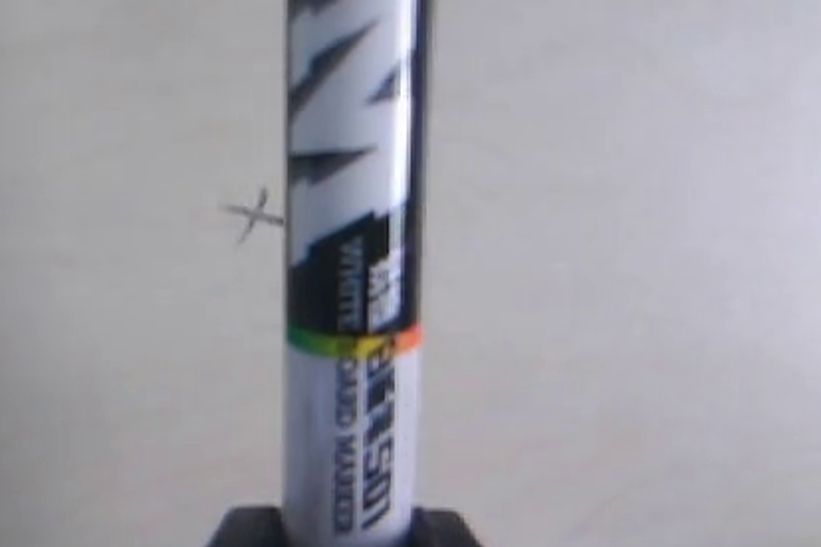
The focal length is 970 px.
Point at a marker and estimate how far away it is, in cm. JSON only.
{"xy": [357, 36], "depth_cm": 8.6}
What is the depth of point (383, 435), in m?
0.100
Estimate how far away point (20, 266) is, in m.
0.136
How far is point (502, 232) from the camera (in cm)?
15.3
